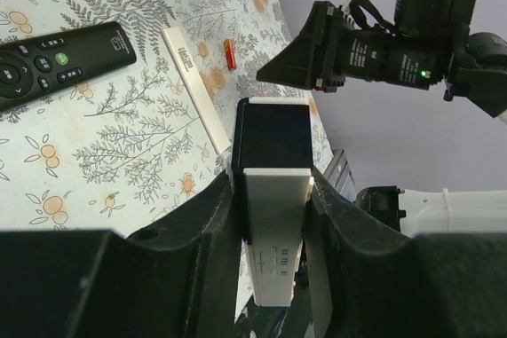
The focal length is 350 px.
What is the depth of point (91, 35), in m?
0.27
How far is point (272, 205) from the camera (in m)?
0.11
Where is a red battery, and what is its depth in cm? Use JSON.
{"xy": [232, 63], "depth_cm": 47.4}
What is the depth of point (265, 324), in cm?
40.4
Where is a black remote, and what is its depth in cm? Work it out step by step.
Pixel: (44, 65)
Edge pixels: (51, 35), (69, 86)
Apparent size = √((69 − 51)² + (86 − 35)²) = 54 px
Actual size ≈ 3.7 cm
Distance = focal length × actual size ÷ apparent size = 350 × 3.7 ÷ 54 = 24.0 cm
